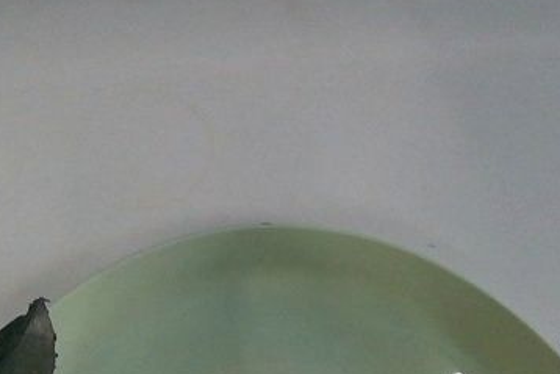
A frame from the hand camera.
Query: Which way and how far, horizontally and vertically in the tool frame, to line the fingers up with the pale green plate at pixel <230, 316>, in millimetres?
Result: 16mm to the left and 57mm down
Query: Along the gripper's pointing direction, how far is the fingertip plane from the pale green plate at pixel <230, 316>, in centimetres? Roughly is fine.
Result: 7cm
